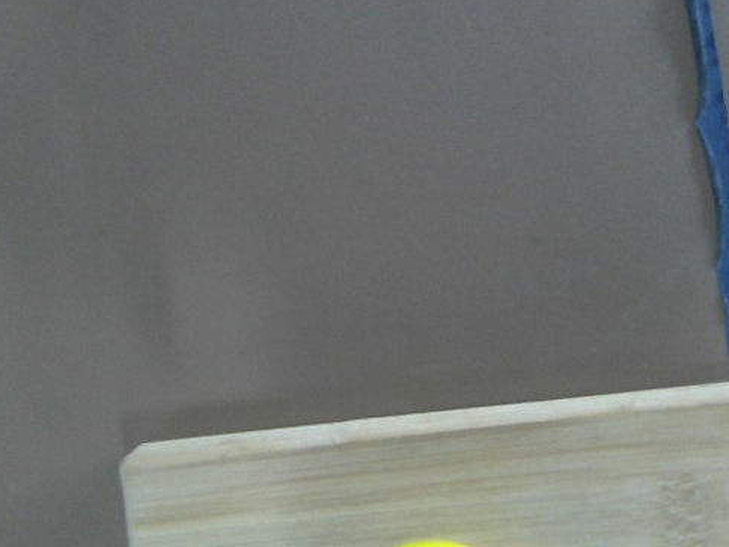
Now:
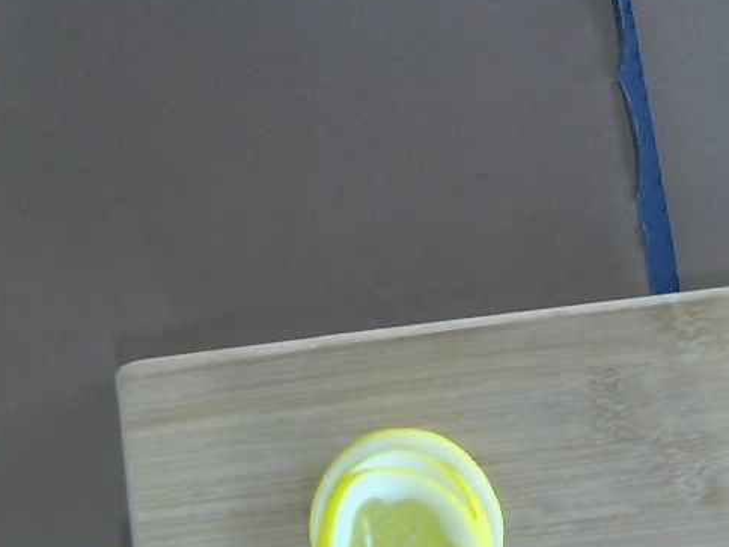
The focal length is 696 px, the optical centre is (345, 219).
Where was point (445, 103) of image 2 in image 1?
[491, 154]
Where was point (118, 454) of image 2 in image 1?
[127, 544]
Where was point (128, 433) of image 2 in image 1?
[135, 531]
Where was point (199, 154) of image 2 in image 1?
[212, 213]
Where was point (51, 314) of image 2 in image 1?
[53, 389]
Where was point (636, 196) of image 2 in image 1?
[717, 264]
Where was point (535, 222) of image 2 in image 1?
[596, 293]
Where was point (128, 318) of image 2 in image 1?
[136, 396]
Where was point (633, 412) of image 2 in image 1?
[711, 524]
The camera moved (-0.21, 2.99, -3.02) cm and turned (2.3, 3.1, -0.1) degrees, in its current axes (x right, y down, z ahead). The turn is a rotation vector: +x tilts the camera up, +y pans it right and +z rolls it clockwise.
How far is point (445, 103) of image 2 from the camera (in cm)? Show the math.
Same point in image 1: (491, 154)
Lens distortion: small
Corrected for the turn = (491, 154) rotated by (-2.3, -3.1, 0.1) degrees = (452, 183)
Disparity in y = 183 - 103 = 80 px
Pixels from centre = 183 - 219 = -36 px
Depth = (focal length * move down - pixels from centre * move ahead) / disparity = (696 * 2.99 - (-36) * (-3.02)) / 80 = (2081.04 - 108.72) / 80 = 1972.32 / 80 = 24.7 cm
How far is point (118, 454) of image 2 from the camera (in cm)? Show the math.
Same point in image 1: (127, 544)
Lens distortion: small
Corrected for the turn = (127, 544) rotated by (-2.3, -3.1, 0.1) degrees = (79, 585)
Disparity in y = 585 - 454 = 131 px
Pixels from centre = 585 - 219 = 366 px
Depth = (focal length * move down - pixels from centre * move ahead) / disparity = (696 * 2.99 - 366 * (-3.02)) / 131 = (2081.04 - (-1105.32)) / 131 = 3186.36 / 131 = 24.3 cm
